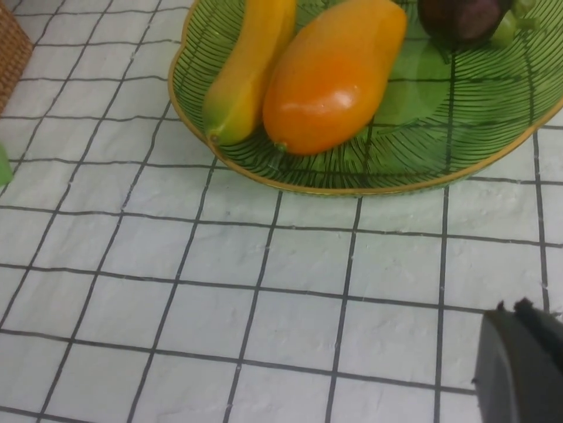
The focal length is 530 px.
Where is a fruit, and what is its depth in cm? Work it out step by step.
Location: (327, 87)
Endpoints: (282, 55), (383, 92)
Size in pixels = √((383 − 282)² + (92 − 55)²) = 108 px
Physical size ≈ 6.3 cm
Distance = focal length × physical size / size in pixels = 530 × 6.3 / 108 = 30.9 cm
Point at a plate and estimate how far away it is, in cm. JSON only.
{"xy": [471, 100], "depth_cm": 33.0}
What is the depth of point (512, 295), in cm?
25.8
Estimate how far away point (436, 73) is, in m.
0.348
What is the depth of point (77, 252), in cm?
31.9
